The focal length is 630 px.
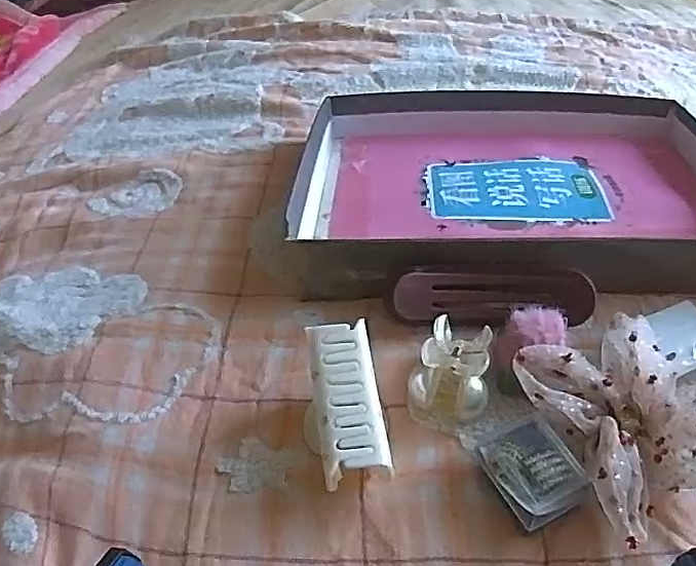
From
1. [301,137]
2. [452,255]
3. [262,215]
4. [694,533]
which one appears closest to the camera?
[694,533]

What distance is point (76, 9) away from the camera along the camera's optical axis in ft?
4.207

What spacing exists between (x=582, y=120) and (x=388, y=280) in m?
0.277

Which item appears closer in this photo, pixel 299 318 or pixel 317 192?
pixel 299 318

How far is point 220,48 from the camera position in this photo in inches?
29.98

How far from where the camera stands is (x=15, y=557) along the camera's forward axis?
0.813 ft

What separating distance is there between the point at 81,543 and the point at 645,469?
0.838 feet

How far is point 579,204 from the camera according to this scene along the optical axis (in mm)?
410

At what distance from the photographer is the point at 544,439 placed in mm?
254

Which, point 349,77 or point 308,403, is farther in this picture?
point 349,77

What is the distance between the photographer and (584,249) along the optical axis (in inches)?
12.58

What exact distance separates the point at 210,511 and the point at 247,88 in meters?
0.471

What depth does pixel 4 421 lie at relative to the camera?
1.017 ft

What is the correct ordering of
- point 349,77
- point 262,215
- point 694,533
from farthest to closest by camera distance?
point 349,77 → point 262,215 → point 694,533

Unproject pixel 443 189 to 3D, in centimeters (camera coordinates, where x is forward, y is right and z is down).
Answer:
(43.8, 6.6, -6.6)

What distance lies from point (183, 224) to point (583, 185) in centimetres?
28.3

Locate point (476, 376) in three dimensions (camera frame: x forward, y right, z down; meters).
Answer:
(0.283, 0.059, 0.042)

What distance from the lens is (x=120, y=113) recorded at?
64.1 cm

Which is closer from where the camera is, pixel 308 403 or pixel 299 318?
pixel 308 403

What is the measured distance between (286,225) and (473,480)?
17.2cm

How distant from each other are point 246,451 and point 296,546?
5.5cm

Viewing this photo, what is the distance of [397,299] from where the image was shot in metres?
0.314

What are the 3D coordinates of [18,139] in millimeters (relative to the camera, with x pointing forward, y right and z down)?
(646, -377, -176)
